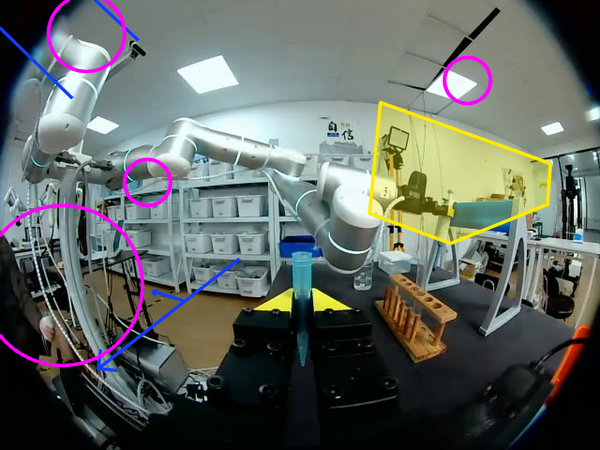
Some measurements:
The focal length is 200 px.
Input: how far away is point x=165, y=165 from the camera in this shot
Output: 0.4 m
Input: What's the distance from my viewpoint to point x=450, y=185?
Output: 2.5 m
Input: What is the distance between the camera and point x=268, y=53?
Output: 1.5 m
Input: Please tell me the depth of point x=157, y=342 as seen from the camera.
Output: 0.7 m
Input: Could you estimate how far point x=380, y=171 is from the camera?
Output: 2.0 m
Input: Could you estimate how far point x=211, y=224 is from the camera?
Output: 2.5 m
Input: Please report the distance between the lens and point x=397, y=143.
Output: 1.7 m
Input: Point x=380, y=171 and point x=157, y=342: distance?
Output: 2.4 m
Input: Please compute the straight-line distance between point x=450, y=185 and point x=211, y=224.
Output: 3.7 m
